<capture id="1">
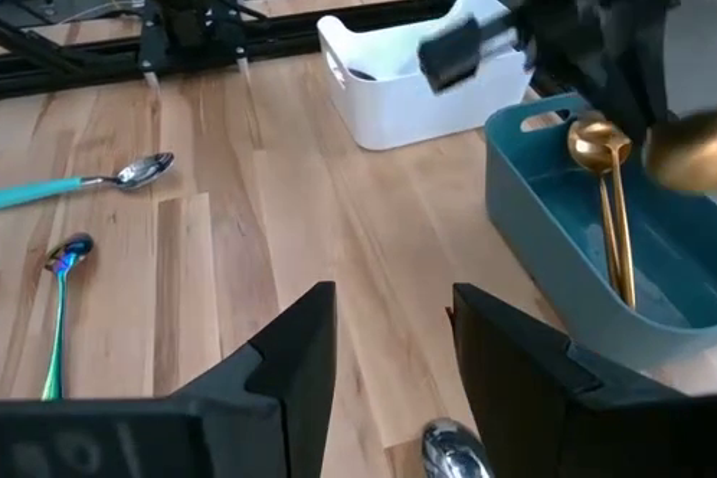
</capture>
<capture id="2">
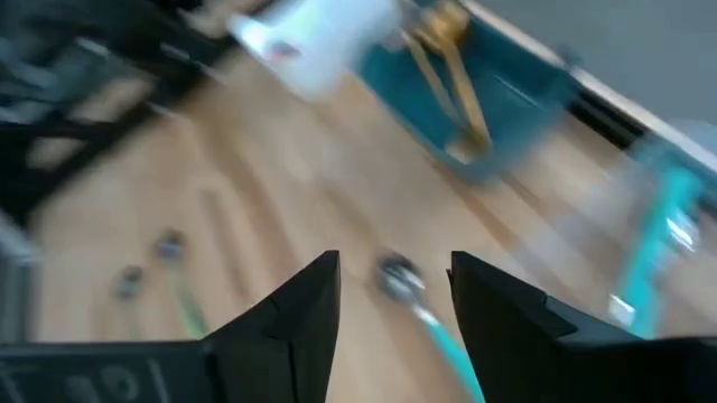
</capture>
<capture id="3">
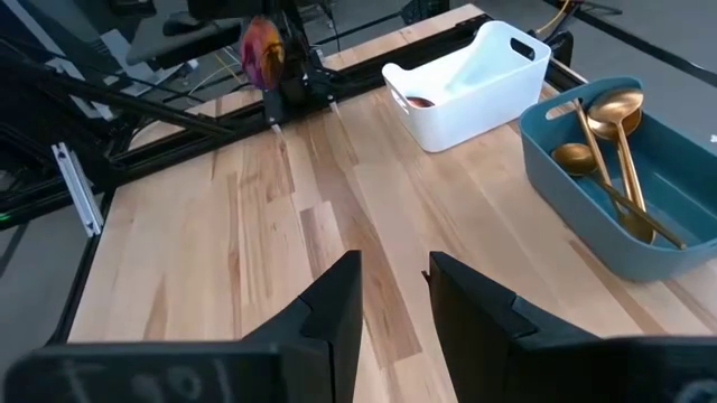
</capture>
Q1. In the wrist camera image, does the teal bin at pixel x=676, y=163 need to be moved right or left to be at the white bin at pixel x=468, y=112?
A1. left

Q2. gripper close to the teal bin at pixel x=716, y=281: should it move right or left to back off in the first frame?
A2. left

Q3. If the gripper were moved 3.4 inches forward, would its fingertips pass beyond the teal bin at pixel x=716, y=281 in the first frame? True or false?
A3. false

